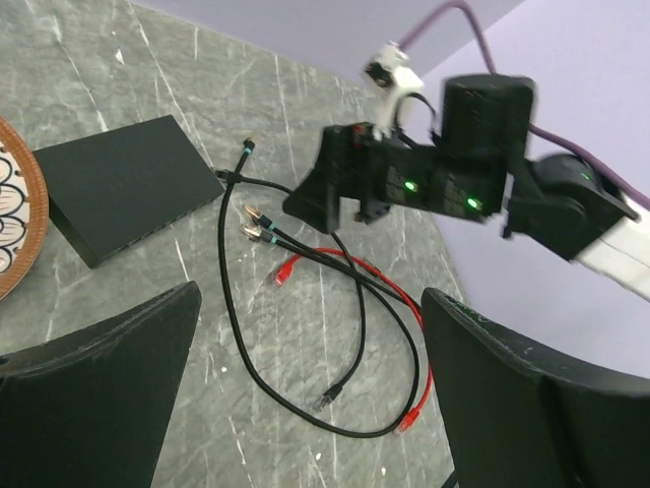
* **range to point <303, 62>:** 0.713 metres
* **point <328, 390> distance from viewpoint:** 0.461 metres
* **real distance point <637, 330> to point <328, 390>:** 0.592 metres
